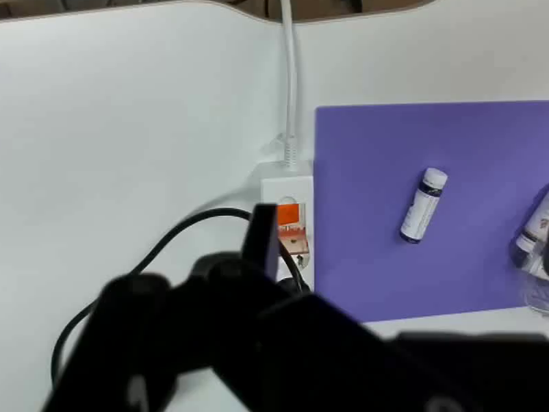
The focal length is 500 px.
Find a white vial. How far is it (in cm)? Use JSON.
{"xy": [424, 206], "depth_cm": 50.3}
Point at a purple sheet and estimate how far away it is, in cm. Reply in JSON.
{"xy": [469, 145], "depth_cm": 51.3}
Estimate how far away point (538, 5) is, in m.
0.468
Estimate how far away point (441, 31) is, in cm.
46.2
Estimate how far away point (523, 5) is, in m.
0.466
